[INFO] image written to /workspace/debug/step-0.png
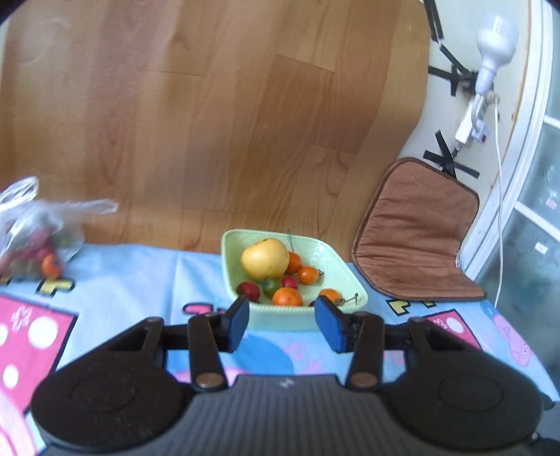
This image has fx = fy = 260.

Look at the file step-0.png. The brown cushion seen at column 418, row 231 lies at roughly 545 millimetres from the camera.
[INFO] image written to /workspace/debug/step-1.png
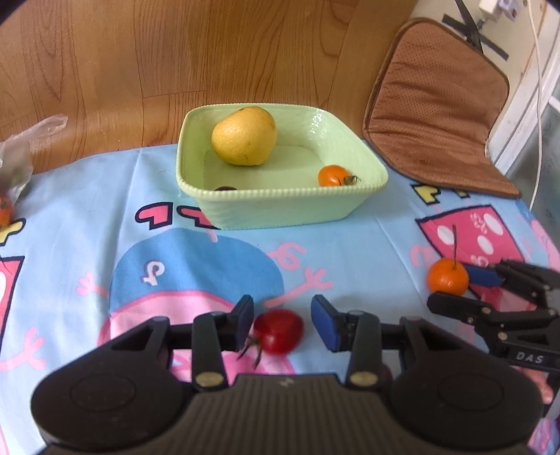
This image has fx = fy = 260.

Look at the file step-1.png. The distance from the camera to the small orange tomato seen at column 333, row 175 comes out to 240 millimetres.
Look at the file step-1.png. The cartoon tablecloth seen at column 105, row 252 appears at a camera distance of 176 millimetres.
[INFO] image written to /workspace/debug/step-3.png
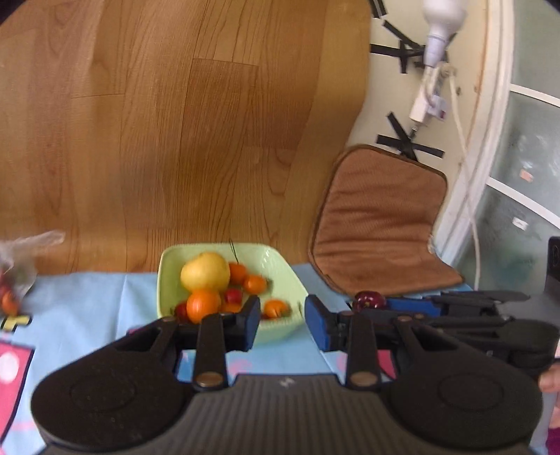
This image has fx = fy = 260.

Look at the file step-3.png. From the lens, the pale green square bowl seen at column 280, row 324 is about 258 millimetres away.
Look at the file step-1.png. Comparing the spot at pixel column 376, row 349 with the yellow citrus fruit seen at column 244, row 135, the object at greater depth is the yellow citrus fruit seen at column 244, row 135.
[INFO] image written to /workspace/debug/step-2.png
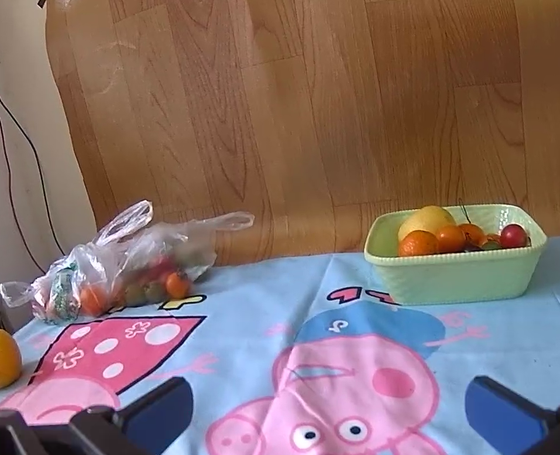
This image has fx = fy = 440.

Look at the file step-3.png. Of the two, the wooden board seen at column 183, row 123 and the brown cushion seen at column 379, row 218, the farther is the brown cushion.
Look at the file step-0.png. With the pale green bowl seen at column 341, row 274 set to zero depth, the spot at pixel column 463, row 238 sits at 256 millimetres.
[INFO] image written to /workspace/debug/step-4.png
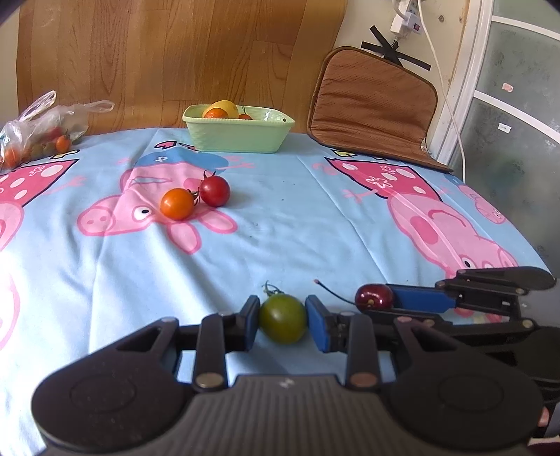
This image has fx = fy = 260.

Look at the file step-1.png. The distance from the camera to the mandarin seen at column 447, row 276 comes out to 181 millimetres.
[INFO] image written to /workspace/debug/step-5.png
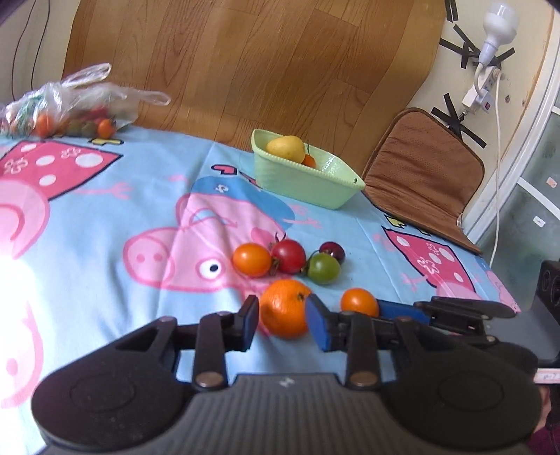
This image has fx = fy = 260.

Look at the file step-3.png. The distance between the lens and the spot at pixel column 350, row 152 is 436 millimetres.
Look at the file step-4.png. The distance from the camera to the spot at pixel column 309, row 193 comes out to 303 millimetres.
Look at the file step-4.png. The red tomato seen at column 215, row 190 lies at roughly 239 millimetres from the camera.
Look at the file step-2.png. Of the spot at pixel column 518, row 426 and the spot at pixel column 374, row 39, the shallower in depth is the spot at pixel column 518, row 426.
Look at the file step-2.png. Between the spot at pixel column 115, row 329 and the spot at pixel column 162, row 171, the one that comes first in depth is the spot at pixel column 115, row 329.
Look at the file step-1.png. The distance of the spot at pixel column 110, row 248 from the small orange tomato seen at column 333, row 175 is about 210 millimetres.
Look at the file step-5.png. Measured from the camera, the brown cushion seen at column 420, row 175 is 577 millimetres away.
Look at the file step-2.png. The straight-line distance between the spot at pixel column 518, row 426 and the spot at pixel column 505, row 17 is 502 millimetres.
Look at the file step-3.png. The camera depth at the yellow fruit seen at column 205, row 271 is 309 millimetres.
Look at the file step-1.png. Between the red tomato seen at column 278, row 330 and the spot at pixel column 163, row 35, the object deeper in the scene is the spot at pixel column 163, row 35.
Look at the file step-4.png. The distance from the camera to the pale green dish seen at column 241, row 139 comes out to 360 millimetres.
